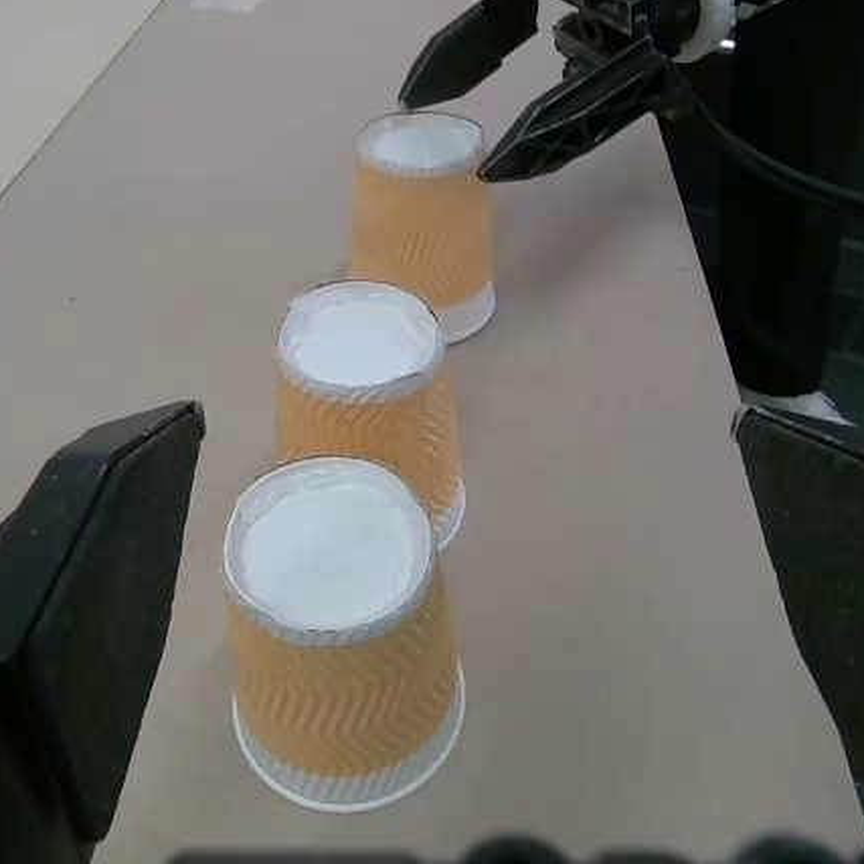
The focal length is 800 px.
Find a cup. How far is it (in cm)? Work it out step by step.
Location: (349, 680)
Opposite edges: (230, 642), (450, 627)
Size in the image = sqrt((450 - 230)^2 + (642 - 627)^2) = 221 px
True size: about 5.1 cm
Depth = focal length * true size / size in the image = 800 * 5.1 / 221 = 18.5 cm
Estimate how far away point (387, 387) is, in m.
0.219
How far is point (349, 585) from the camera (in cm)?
17.0
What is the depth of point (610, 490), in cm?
29.7
